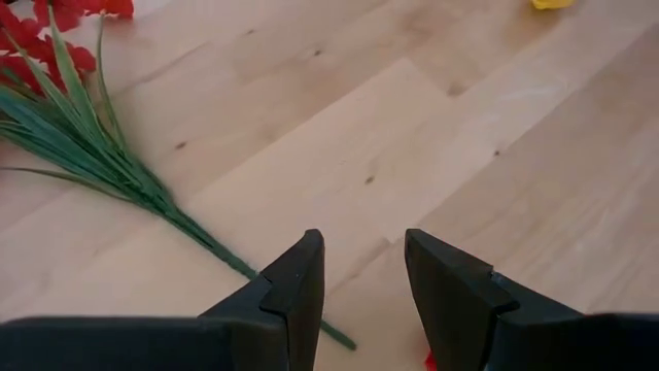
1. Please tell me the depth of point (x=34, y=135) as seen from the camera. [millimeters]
Estimated at 190 millimeters.
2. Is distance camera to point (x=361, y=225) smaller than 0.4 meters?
Yep
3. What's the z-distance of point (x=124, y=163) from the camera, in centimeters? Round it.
Around 19 centimeters.
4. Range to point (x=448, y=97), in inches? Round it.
Around 9 inches.
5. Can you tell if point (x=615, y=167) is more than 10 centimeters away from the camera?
Yep
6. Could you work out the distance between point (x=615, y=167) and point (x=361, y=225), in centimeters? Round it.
17 centimeters or so.
